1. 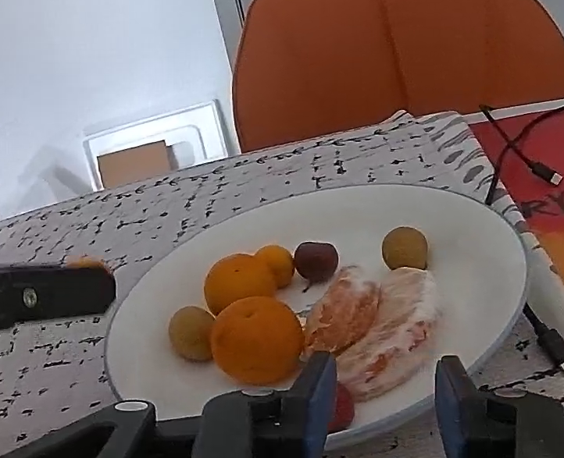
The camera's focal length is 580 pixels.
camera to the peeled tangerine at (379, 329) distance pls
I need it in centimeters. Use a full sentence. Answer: The peeled tangerine at (379, 329) has a depth from the camera of 25.9 centimeters.
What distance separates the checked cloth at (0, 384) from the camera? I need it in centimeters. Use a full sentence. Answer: The checked cloth at (0, 384) appears at a camera distance of 34.0 centimeters.
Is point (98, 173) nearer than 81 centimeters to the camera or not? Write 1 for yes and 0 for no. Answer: 0
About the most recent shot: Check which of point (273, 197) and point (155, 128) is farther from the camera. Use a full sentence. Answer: Ranking point (273, 197) and point (155, 128) by depth, the farther comes out as point (155, 128).
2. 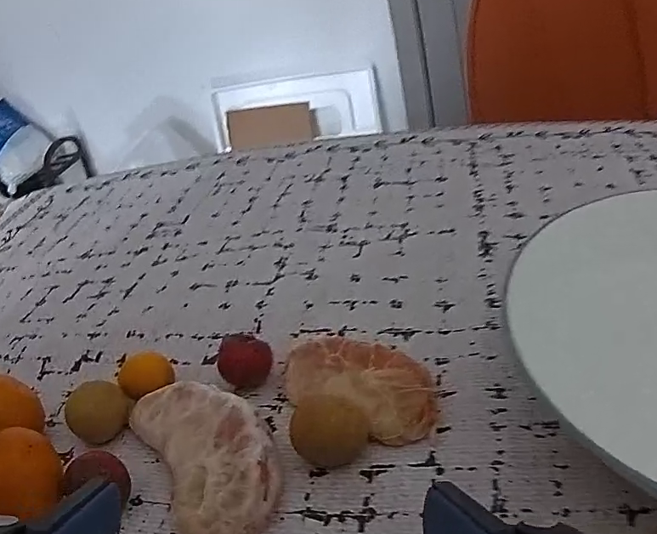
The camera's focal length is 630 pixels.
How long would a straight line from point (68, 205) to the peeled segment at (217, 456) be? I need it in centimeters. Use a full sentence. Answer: The real-world distance between point (68, 205) and the peeled segment at (217, 456) is approximately 40.2 centimeters.
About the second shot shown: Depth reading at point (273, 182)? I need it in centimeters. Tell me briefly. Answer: The depth of point (273, 182) is 48.3 centimeters.
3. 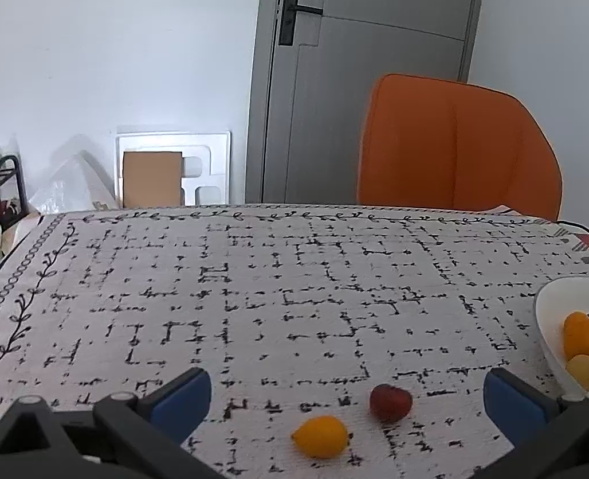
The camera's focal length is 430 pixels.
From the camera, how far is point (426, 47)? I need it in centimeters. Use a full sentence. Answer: The estimated depth of point (426, 47) from the camera is 159.0 centimeters.
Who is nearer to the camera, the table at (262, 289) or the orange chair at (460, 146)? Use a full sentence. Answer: In the depth comparison of the table at (262, 289) and the orange chair at (460, 146), the closer one is the table.
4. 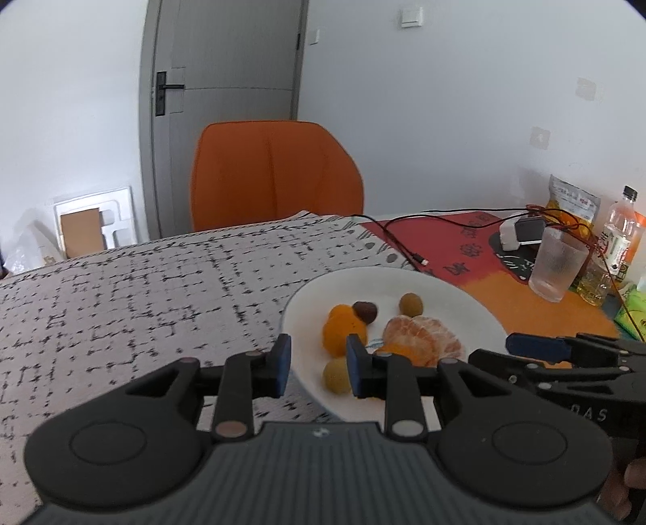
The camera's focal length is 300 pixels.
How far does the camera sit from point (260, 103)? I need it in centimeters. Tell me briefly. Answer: The range from the camera to point (260, 103) is 147.4 centimeters.
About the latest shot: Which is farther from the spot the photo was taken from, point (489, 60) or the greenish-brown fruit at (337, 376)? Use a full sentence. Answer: Comparing the greenish-brown fruit at (337, 376) and point (489, 60), the more distant object is point (489, 60).
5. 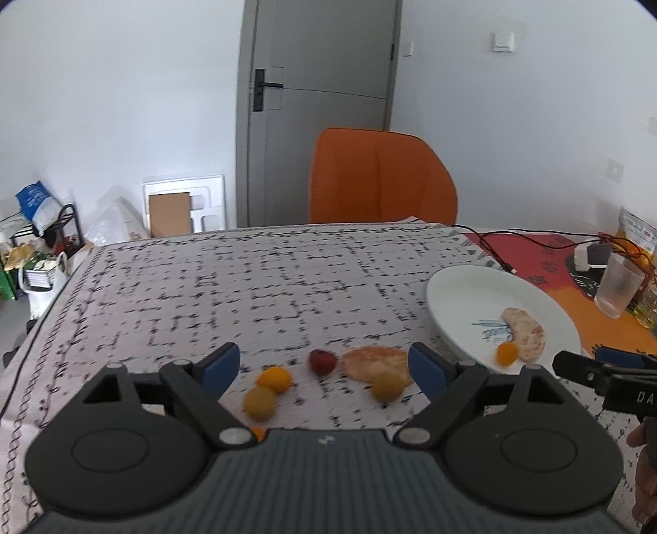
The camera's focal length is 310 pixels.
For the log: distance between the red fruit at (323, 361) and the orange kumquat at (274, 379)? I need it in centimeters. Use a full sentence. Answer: The orange kumquat at (274, 379) lies at a distance from the red fruit at (323, 361) of about 4.6 centimeters.
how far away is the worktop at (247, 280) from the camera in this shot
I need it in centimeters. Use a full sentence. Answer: The camera is separated from the worktop at (247, 280) by 37.7 centimeters.
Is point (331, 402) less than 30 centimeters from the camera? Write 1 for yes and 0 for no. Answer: 1
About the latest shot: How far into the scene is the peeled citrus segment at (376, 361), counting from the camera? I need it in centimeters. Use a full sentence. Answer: From the lens, the peeled citrus segment at (376, 361) is about 26.4 centimeters away.
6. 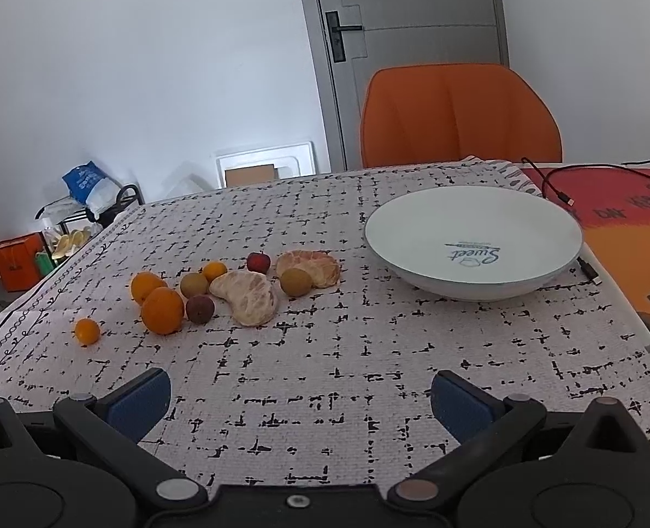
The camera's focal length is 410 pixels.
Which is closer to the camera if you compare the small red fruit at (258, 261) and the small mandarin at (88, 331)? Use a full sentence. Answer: Of the small mandarin at (88, 331) and the small red fruit at (258, 261), the one nearer the lens is the small mandarin.
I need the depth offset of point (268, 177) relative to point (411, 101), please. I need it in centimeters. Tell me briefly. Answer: Depth-wise, point (268, 177) exceeds point (411, 101) by 104.4 centimeters.
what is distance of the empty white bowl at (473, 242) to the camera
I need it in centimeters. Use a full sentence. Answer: The distance between the camera and the empty white bowl at (473, 242) comes out to 39.8 centimeters.
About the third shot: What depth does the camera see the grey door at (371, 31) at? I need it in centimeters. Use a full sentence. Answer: The grey door at (371, 31) is at a depth of 154.1 centimeters.
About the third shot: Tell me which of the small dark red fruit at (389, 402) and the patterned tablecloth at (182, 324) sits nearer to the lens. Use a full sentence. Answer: Of the small dark red fruit at (389, 402) and the patterned tablecloth at (182, 324), the camera is closer to the small dark red fruit.
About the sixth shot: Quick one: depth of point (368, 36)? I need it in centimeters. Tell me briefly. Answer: Point (368, 36) lies at roughly 160.1 centimeters from the camera.
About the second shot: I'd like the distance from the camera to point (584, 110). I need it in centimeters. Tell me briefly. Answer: Point (584, 110) sits 69.2 centimeters from the camera.
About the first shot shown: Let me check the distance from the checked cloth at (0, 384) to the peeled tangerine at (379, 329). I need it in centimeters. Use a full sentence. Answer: The checked cloth at (0, 384) and the peeled tangerine at (379, 329) are 25.0 centimeters apart.
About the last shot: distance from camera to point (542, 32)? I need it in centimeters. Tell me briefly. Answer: The depth of point (542, 32) is 119.9 centimeters.
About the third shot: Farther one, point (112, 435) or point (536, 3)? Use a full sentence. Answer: Seen from the camera, of point (112, 435) and point (536, 3) the further one is point (536, 3).
